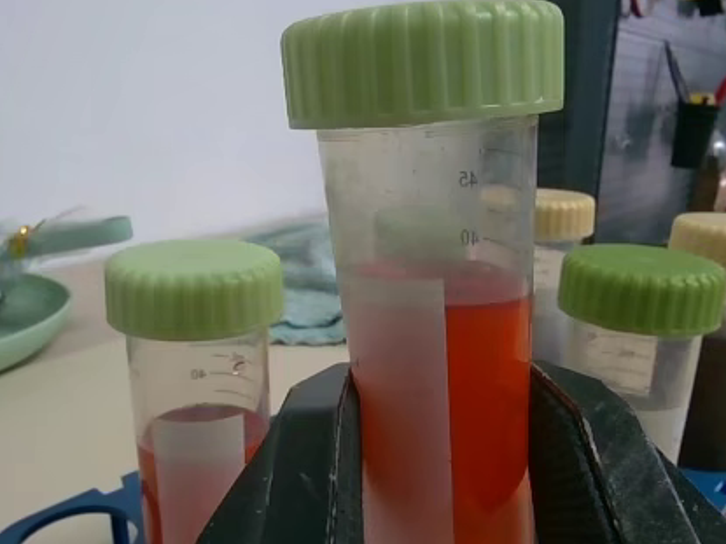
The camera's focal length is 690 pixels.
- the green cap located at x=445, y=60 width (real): 0.012m
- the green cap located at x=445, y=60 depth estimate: 0.070m
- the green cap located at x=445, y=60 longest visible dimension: 0.032m
